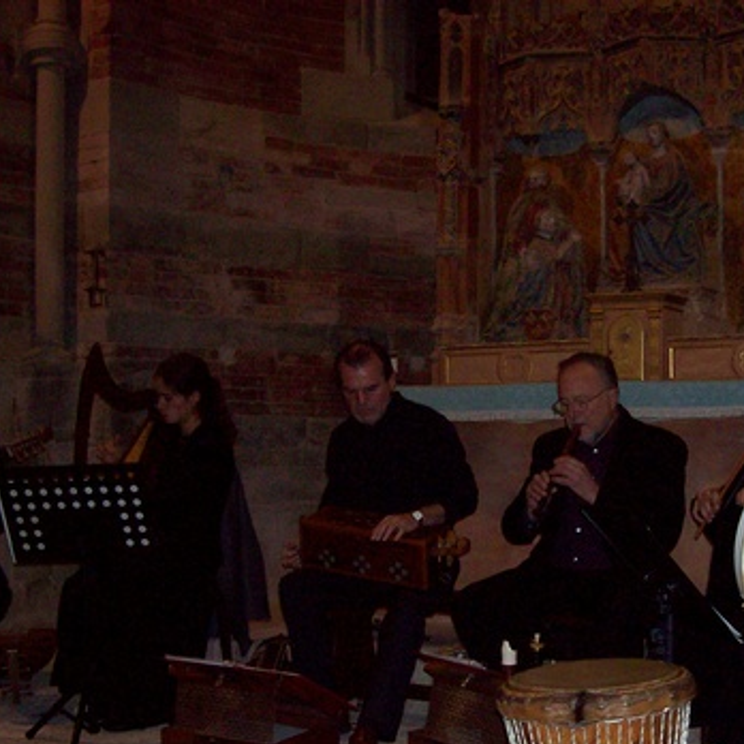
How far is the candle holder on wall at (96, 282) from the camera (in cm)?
766.8
